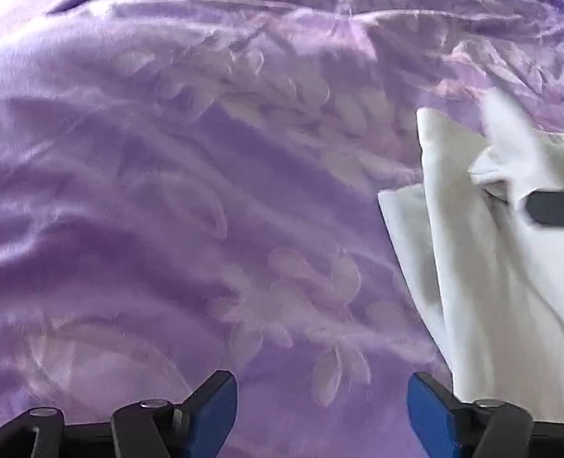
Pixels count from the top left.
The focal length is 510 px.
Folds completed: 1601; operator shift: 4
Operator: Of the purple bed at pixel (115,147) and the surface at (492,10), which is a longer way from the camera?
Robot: surface at (492,10)
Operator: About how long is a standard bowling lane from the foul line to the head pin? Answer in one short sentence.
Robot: It is about 18.3 metres, or 60 feet, from the foul line to the head pin.
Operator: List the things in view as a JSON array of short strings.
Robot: ["purple patterned fabric", "white cloth", "small dark object at the right edge", "two gripper fingers with blue pads"]
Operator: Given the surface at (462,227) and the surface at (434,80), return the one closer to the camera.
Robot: surface at (462,227)
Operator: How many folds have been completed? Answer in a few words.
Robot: 1601 folds
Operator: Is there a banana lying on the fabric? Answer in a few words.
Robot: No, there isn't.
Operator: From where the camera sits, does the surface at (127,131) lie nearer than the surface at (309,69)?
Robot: Yes.
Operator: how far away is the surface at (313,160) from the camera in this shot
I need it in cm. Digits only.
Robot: 32.5
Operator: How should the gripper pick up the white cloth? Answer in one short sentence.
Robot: Pinch a raised fold of the white cloth gently and lift it slowly so it doesn't drag the fabric beneath.
